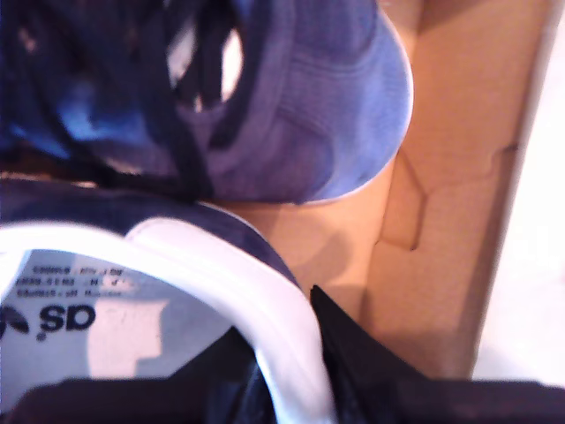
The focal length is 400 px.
distance the point at (x=538, y=43) to the point at (x=326, y=270) (mm) = 123
farther from camera (the point at (x=326, y=270) vs the point at (x=486, y=149)) = point at (x=326, y=270)
estimated 3D distance, the point at (x=357, y=350) to the point at (x=282, y=372) (mm) = 18
the point at (x=282, y=372) camera depth (mm) = 82
farther object (the point at (x=469, y=368) | the point at (x=508, y=395)) = point at (x=469, y=368)
